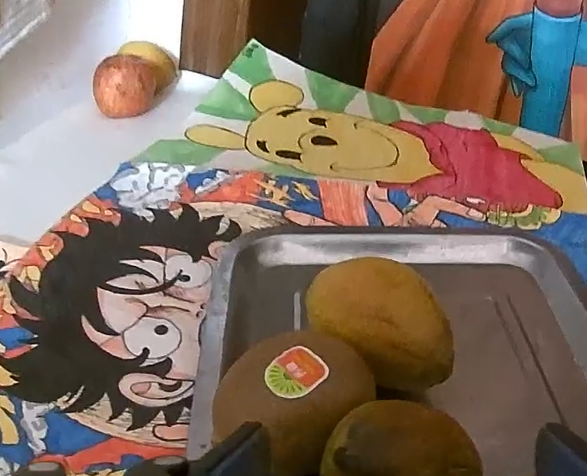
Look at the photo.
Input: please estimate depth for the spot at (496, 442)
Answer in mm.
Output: 217mm.
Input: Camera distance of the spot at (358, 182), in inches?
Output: 15.8in.
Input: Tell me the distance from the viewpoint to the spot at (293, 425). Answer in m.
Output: 0.180m.
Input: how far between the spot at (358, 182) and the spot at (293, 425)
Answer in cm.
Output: 24.7cm.
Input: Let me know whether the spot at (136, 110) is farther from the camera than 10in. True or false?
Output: True.
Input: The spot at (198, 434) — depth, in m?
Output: 0.205m.
